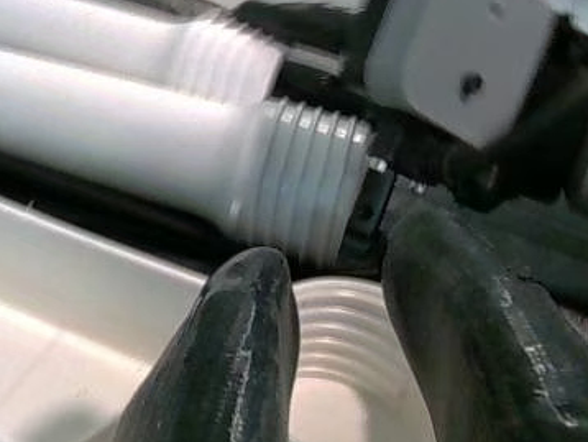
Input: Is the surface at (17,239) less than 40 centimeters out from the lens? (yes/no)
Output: Yes
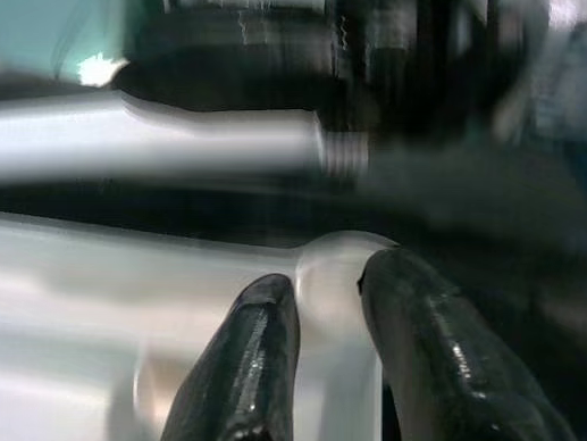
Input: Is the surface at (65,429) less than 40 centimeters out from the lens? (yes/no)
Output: Yes
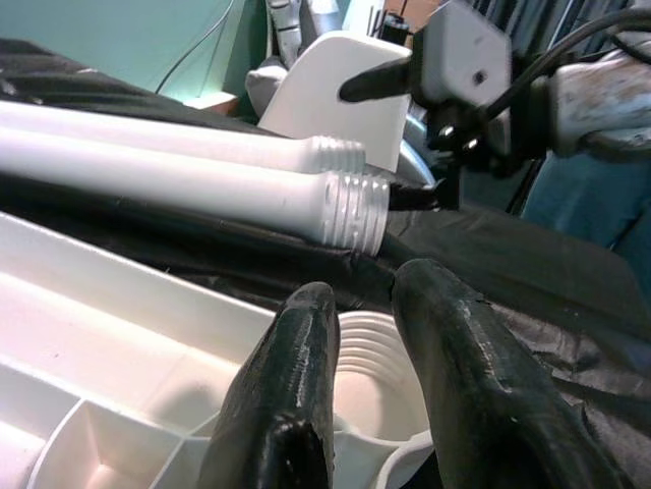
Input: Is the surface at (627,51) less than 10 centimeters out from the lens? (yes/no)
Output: No
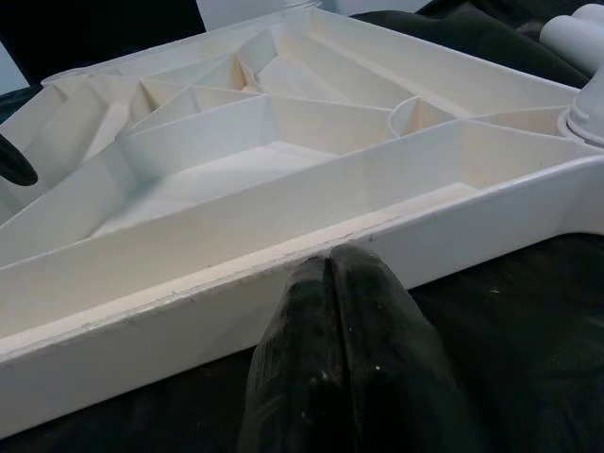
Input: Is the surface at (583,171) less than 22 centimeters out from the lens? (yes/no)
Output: Yes
